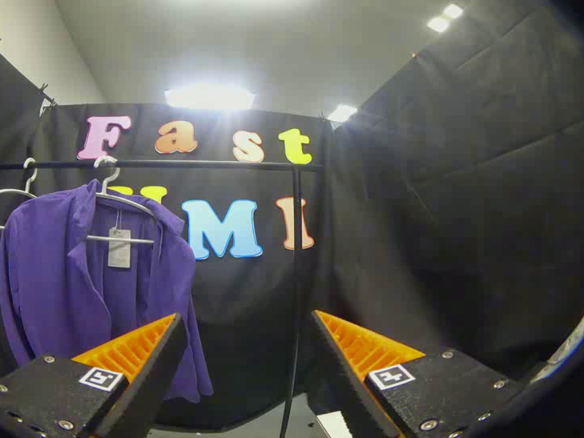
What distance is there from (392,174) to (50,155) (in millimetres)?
1677

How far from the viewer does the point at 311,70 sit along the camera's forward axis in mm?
2513

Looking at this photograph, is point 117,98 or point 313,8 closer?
point 313,8

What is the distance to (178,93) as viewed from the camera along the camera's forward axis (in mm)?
2621

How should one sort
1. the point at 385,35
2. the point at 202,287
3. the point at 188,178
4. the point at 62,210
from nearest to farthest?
the point at 62,210 < the point at 202,287 < the point at 188,178 < the point at 385,35

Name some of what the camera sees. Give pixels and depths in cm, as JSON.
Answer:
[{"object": "purple jacket", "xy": [78, 280], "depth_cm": 33.5}]

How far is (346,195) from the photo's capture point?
1.304m

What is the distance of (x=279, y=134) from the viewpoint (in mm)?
1499

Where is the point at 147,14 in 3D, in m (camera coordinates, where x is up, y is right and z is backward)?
(1.951, -1.124, -1.215)

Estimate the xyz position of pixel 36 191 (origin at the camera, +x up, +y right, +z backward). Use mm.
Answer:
(117, -1212, -765)

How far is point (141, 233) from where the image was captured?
1.640 ft

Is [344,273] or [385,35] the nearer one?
[344,273]

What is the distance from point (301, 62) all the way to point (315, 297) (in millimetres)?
2613

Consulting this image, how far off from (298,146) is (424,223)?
964 millimetres

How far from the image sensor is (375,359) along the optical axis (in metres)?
0.101

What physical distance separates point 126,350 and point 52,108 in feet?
5.759

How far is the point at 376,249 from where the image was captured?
40.91 inches

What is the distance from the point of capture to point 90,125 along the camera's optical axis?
3.287ft
